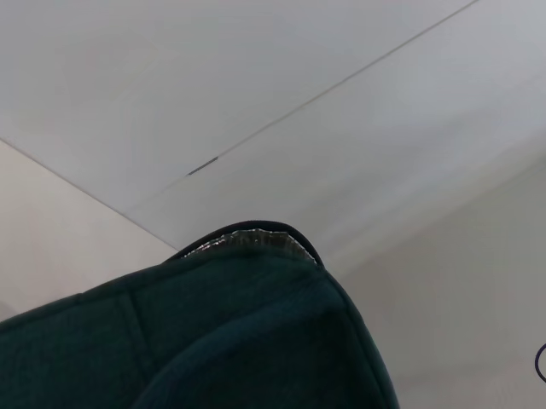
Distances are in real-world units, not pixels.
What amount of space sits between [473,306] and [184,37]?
141.4cm

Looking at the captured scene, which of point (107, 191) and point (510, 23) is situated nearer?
point (107, 191)

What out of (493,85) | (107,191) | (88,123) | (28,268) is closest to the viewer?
(28,268)

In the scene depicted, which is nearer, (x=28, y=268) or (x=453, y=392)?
(x=28, y=268)

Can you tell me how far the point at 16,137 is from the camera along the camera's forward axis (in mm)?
469

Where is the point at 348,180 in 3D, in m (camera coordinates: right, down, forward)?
(0.149, -0.050, 0.959)

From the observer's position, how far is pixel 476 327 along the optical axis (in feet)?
5.215

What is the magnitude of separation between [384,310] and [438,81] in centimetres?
101.5

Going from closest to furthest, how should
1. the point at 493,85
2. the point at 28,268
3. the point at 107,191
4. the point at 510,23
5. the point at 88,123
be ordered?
the point at 28,268, the point at 88,123, the point at 107,191, the point at 510,23, the point at 493,85

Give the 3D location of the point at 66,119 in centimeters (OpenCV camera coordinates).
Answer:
(-18.4, -8.0, 48.1)

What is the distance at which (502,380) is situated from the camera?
1.550 meters

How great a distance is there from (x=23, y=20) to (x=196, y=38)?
14.9 cm

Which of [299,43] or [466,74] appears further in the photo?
[466,74]

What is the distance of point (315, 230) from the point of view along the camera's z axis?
1.121 meters

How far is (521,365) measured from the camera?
1.547 meters

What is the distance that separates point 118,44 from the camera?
1.430 feet

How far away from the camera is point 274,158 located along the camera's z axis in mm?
743

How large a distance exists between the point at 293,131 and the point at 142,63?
27.8cm

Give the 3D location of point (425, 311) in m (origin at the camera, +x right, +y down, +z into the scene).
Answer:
(0.490, 0.326, 1.628)

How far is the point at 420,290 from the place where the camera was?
164.3 centimetres

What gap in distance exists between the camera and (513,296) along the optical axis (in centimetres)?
158.5

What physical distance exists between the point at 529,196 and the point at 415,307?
1.618 feet

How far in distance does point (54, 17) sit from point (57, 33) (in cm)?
1.5
